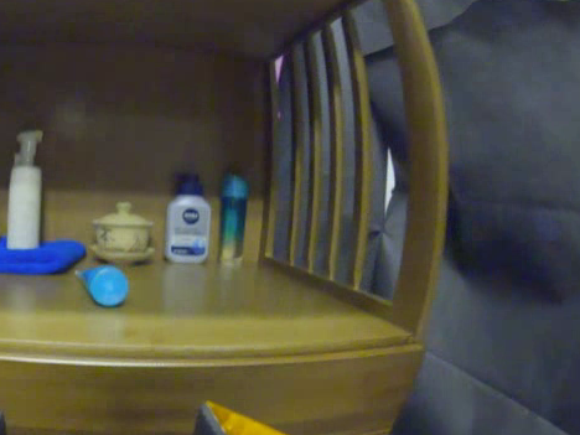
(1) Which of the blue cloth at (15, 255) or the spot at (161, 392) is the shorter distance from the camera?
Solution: It looks like the spot at (161, 392) is nearer.
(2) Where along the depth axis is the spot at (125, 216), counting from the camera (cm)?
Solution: About 57.3cm.
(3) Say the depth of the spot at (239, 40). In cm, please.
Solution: Estimated at 52.2cm.
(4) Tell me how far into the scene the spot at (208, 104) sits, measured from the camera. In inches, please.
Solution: That's 26.5in.
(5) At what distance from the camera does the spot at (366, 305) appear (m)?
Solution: The camera is 0.382m from the spot at (366, 305).
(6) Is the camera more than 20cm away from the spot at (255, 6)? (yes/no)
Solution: Yes.
